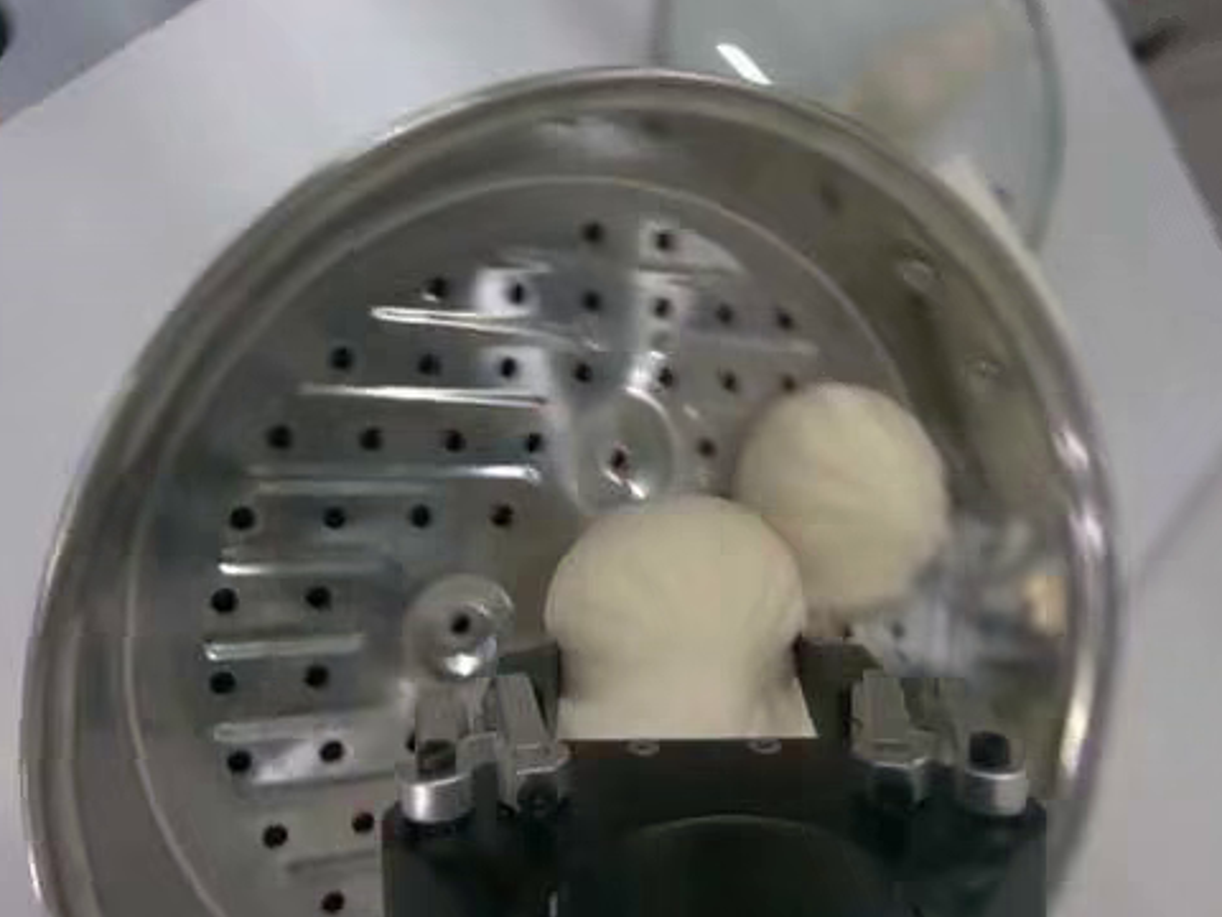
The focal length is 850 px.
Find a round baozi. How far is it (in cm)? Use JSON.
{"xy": [838, 472], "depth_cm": 26.8}
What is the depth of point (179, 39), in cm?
36.1
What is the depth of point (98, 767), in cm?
19.0
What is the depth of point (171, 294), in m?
0.361
